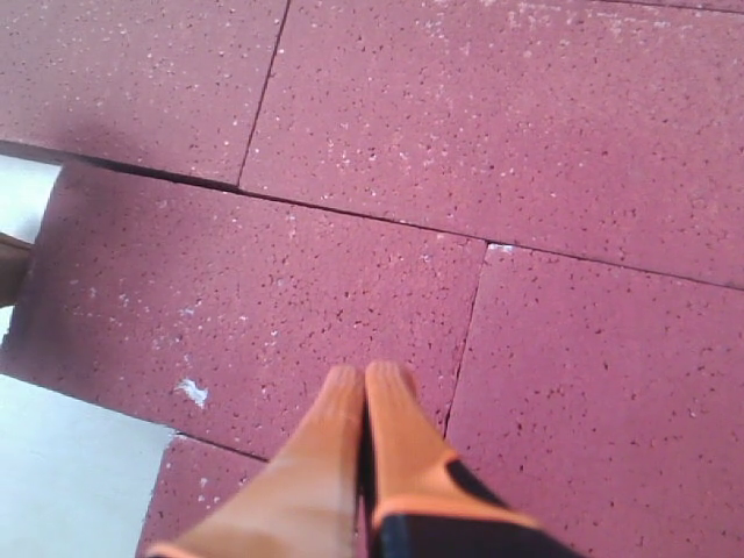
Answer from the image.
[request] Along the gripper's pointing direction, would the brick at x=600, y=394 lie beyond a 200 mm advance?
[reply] No.
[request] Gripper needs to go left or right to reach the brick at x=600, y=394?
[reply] Right.
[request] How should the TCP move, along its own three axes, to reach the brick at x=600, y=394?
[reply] 95 mm to the right, 63 mm down and 97 mm forward.
